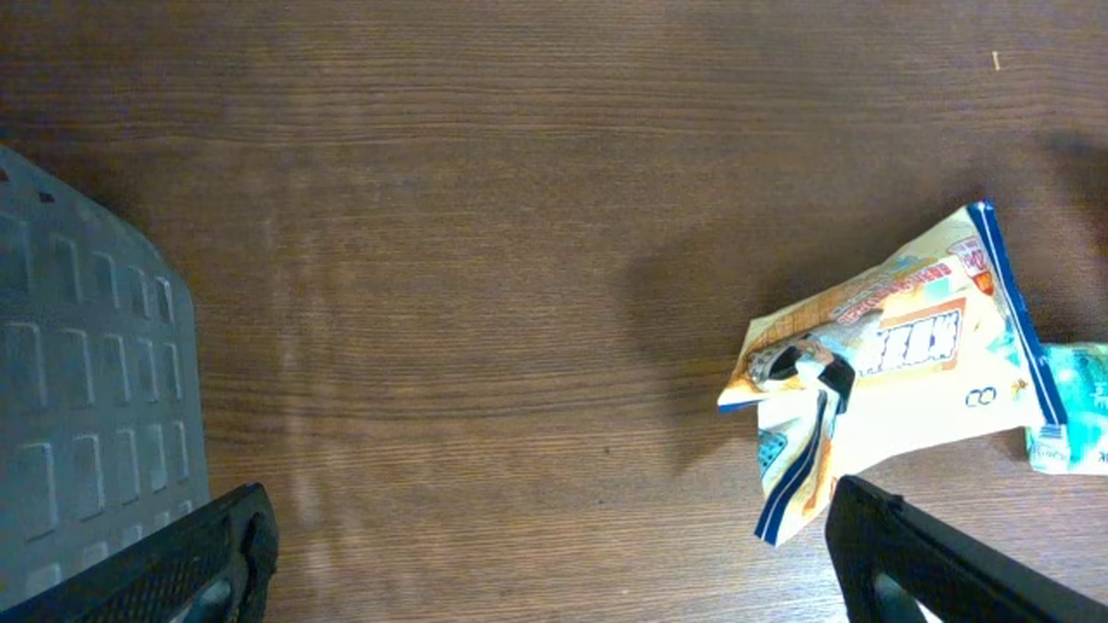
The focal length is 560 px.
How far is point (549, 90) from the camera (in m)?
0.34
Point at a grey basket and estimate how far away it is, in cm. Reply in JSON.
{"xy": [101, 431], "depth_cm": 21.4}
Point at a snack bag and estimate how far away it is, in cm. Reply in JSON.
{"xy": [894, 366], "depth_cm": 29.7}
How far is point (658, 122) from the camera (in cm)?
35.0
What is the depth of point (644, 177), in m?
0.34
